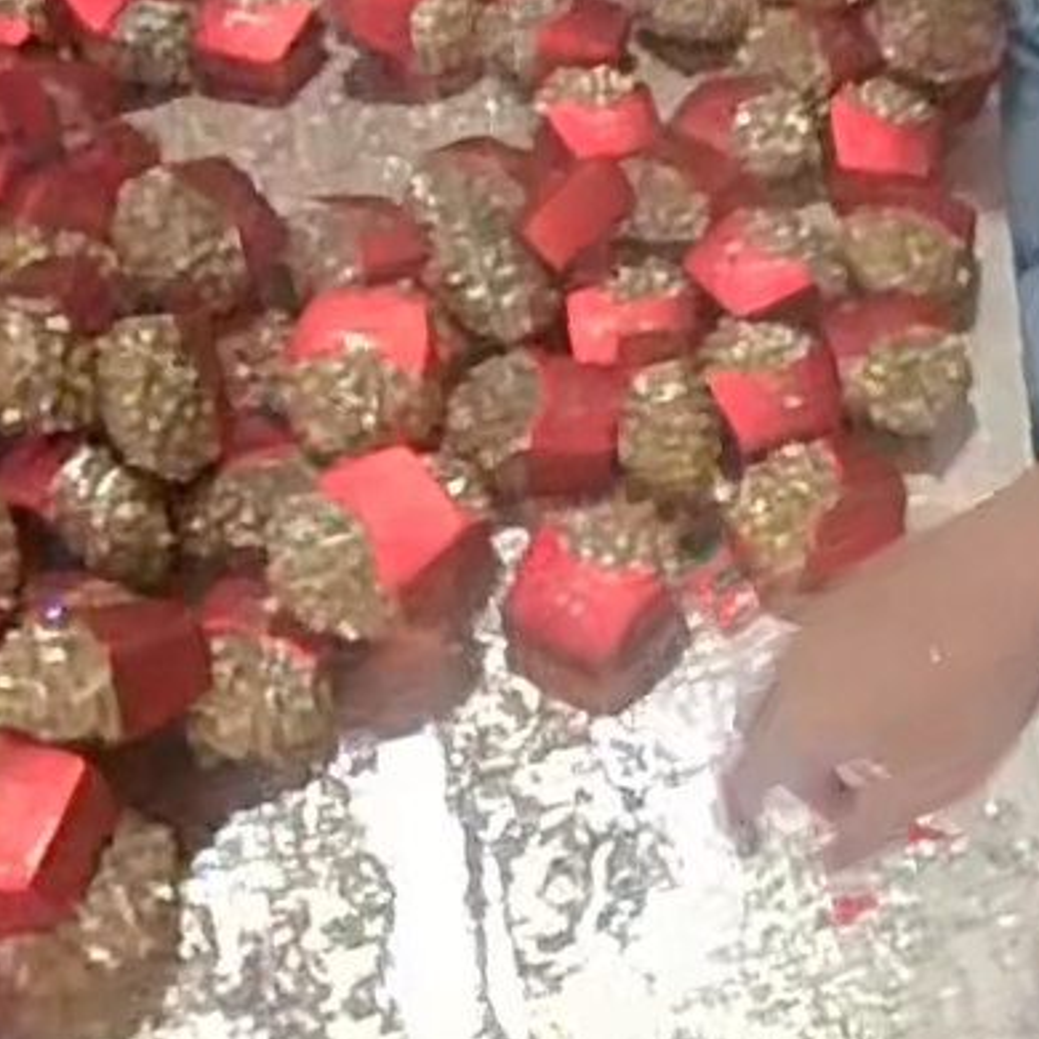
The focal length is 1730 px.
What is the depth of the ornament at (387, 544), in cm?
77.8
